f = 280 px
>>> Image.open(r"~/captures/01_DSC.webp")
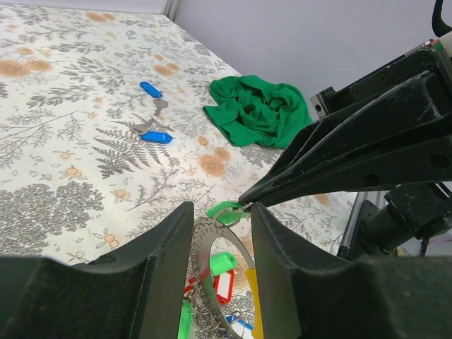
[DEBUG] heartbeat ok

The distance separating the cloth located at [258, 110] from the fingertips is 41.2 cm.
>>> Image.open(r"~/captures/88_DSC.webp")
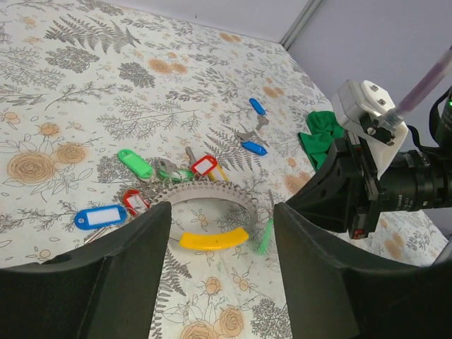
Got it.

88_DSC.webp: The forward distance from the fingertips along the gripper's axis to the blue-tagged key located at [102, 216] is 6.2 cm.
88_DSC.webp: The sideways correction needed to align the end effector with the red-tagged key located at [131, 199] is 9.9 cm to the left.
